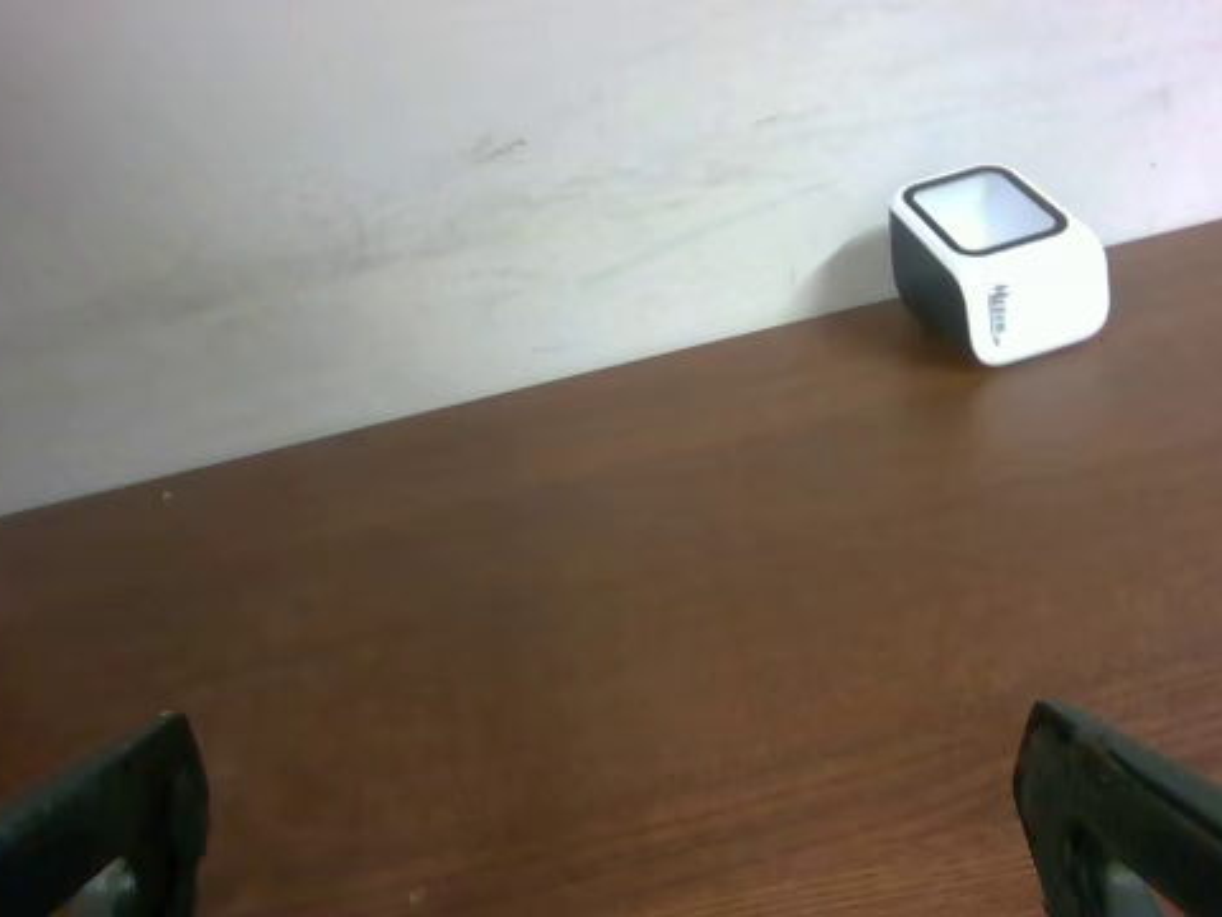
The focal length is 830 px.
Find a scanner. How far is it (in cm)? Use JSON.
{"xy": [999, 263], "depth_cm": 47.8}
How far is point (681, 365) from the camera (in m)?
0.613
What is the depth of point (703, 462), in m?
0.488
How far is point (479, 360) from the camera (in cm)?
63.6
